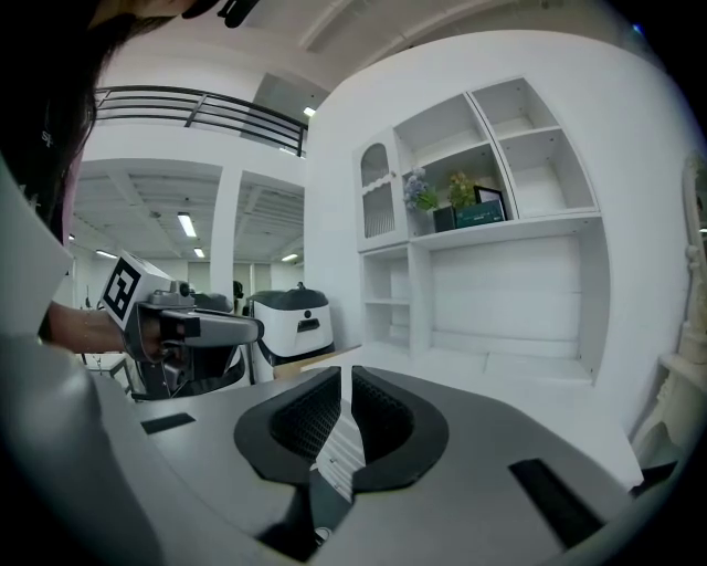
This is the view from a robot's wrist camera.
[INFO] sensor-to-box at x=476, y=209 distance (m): 0.5
